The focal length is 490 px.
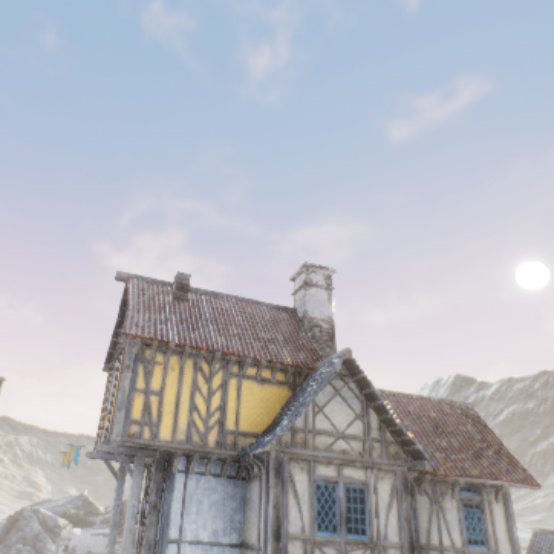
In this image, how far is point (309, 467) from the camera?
13.9 m

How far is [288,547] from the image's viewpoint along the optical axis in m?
12.9

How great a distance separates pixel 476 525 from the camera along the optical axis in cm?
1636

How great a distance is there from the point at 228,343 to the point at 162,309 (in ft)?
8.58

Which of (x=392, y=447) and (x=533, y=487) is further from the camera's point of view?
(x=533, y=487)

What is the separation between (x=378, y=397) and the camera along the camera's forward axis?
48.9 feet

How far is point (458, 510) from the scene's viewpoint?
1633 centimetres

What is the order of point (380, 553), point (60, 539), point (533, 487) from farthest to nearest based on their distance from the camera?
point (60, 539) → point (533, 487) → point (380, 553)

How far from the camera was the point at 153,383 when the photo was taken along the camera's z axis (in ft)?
47.9

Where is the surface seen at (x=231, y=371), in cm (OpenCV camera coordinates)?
(-159, 316, 1591)

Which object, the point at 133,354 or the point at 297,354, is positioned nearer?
the point at 133,354

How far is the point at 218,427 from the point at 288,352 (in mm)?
3622

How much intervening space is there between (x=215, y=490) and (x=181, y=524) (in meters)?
1.35

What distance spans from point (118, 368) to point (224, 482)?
4805 mm

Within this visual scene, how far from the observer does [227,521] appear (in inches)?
577

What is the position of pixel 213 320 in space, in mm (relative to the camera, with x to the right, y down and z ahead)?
(-2366, 1660, 17160)

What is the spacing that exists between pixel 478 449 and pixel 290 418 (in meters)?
8.09

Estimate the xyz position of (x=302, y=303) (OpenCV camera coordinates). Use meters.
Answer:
(0.84, 1.21, 20.02)

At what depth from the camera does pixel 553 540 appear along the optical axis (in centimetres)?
2633

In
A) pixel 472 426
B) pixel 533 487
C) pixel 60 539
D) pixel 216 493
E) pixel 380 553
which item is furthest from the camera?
pixel 60 539

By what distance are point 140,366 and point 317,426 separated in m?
5.52

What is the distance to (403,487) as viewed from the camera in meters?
14.7

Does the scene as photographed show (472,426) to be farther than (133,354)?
Yes
